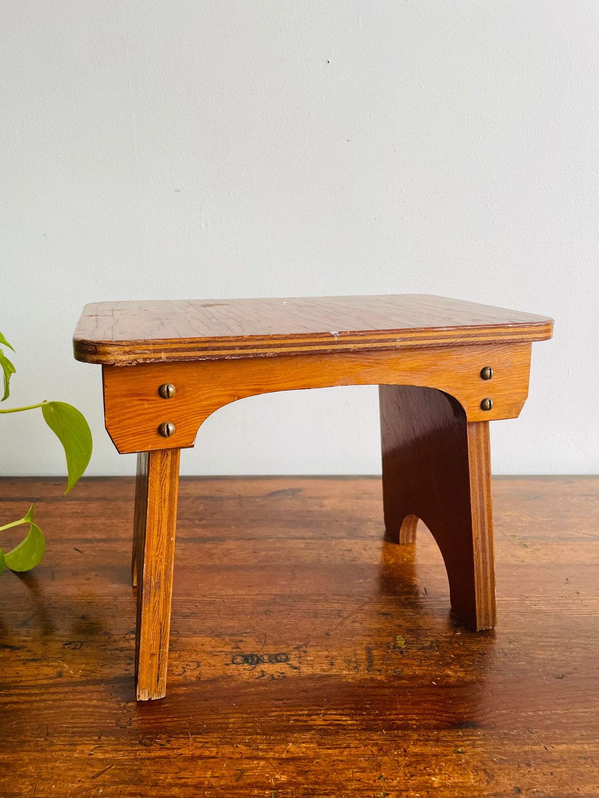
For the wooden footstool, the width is 31.1 cm.
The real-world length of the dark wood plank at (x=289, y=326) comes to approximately 34.1 cm.
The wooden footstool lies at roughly 67.9 cm from the camera.
